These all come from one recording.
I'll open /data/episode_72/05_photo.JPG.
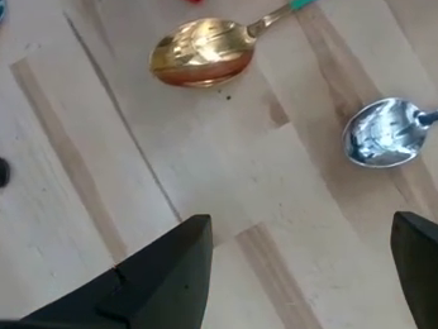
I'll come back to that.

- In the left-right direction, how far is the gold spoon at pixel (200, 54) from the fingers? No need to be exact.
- Looks like 2 inches left.
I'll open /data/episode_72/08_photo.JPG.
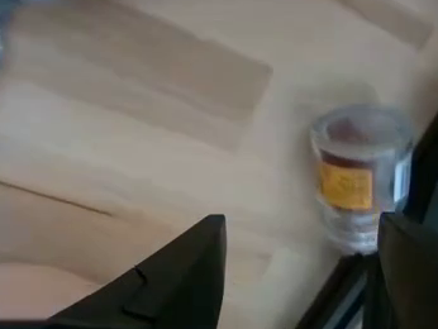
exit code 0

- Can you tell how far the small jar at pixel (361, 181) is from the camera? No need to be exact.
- Around 7 inches.
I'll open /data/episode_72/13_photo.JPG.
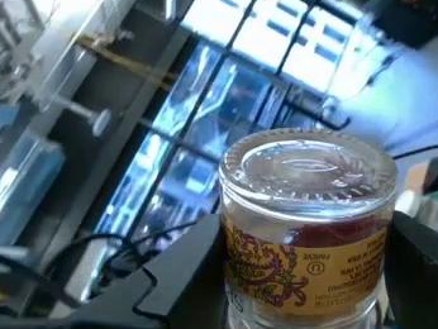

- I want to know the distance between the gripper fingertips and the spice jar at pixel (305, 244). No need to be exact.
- approx 1 inch
